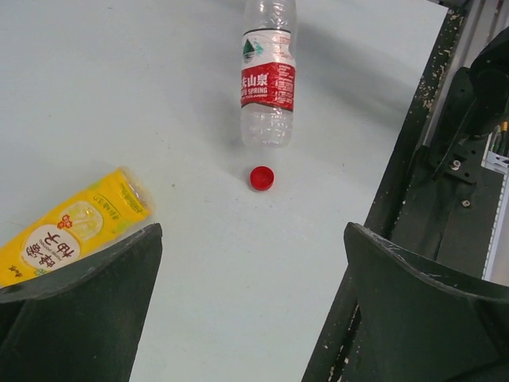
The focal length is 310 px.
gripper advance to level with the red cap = 8.0 inches
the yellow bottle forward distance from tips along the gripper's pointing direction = 4.4 inches
